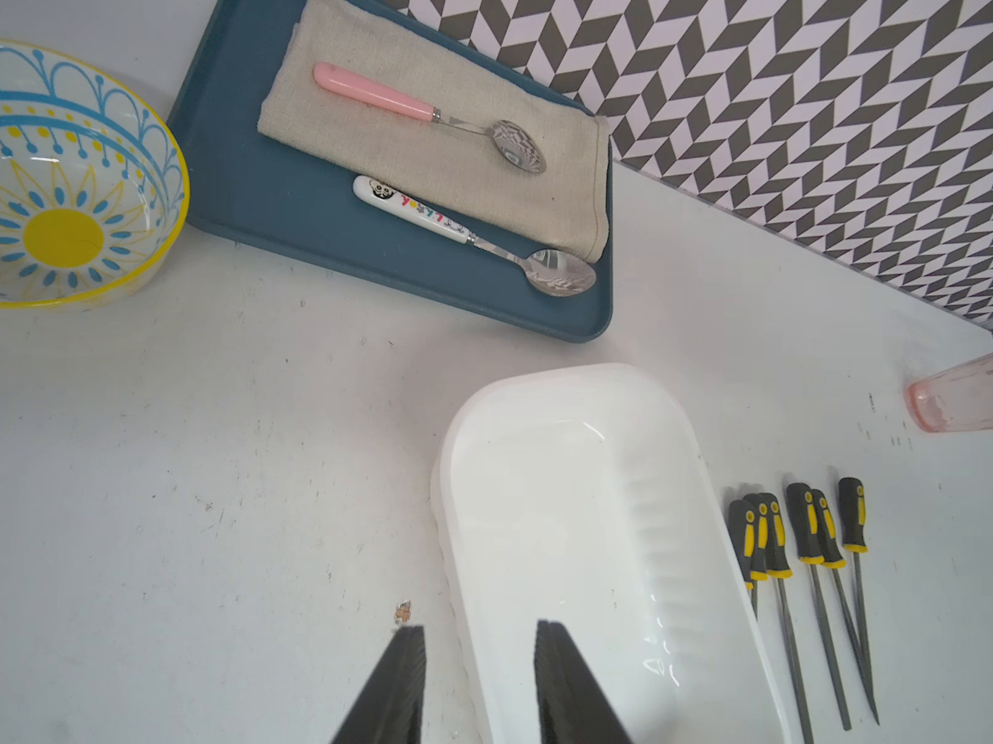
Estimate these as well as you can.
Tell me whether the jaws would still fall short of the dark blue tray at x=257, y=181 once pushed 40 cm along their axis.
No.
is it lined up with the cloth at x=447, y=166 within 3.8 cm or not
No.
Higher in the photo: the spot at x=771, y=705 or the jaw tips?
The jaw tips.
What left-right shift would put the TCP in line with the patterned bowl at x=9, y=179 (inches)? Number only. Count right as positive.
-9.4
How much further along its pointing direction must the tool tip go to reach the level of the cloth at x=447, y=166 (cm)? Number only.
30.2
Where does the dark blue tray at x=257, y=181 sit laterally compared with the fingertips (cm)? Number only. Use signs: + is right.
-13.1
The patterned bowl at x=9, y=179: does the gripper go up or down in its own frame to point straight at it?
up
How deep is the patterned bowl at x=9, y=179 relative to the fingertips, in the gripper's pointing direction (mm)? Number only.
188
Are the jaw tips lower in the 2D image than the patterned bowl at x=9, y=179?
Yes.
